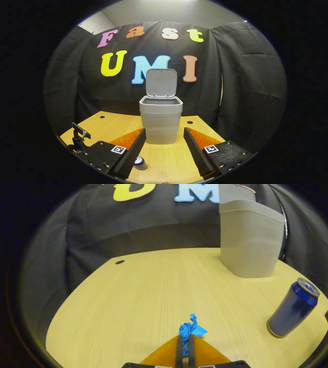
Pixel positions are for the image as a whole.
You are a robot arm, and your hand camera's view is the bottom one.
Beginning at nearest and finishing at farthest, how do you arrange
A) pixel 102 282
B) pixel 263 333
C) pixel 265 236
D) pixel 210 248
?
1. pixel 263 333
2. pixel 265 236
3. pixel 102 282
4. pixel 210 248

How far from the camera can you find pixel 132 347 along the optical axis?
142 mm

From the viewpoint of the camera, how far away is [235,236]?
0.860 feet

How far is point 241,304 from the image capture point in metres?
0.188

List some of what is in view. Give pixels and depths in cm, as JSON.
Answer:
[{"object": "light wooden tabletop", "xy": [136, 300], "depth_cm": 25.9}]

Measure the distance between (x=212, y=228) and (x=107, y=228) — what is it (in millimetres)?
722

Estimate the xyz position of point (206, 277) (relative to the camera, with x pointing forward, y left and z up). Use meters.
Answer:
(0.317, -0.130, -0.004)

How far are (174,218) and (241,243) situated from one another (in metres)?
0.503

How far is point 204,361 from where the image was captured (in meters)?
0.060

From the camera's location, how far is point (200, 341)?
0.326 ft

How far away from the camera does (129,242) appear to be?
0.717 m

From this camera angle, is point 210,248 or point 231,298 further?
point 210,248

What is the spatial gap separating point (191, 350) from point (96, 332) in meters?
0.207

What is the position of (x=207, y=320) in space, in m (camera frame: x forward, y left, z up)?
(0.173, -0.079, -0.092)

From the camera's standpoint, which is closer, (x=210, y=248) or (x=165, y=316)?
(x=165, y=316)

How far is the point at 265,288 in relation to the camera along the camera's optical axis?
216 millimetres

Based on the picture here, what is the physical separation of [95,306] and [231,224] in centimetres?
49.4

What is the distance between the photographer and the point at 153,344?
0.470ft
